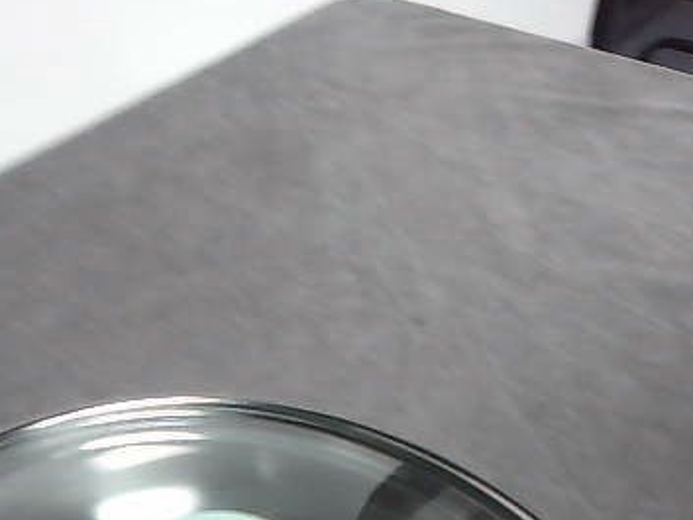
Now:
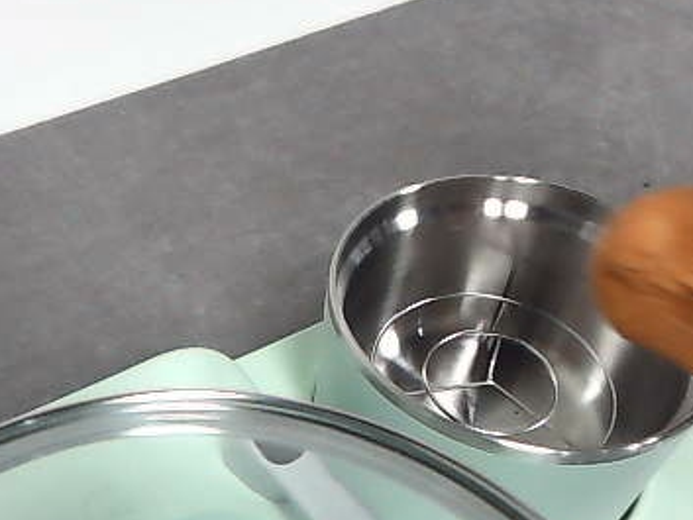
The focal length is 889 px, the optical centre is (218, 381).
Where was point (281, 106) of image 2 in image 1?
out of view
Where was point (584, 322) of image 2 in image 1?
out of view
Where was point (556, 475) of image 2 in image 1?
out of view
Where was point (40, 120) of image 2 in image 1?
out of view
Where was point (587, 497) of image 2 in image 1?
out of view
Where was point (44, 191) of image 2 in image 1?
out of view
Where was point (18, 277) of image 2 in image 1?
out of view
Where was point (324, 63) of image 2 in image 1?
out of view
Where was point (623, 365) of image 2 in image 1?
out of view
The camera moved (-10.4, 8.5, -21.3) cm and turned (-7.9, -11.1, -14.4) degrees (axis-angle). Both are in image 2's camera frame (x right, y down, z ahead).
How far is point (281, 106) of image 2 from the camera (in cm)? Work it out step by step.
In image 1: out of view, so can't triangulate
Depth ≈ 68.9 cm
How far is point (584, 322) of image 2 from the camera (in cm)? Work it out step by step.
In image 1: out of view, so can't triangulate
Depth ≈ 40.8 cm
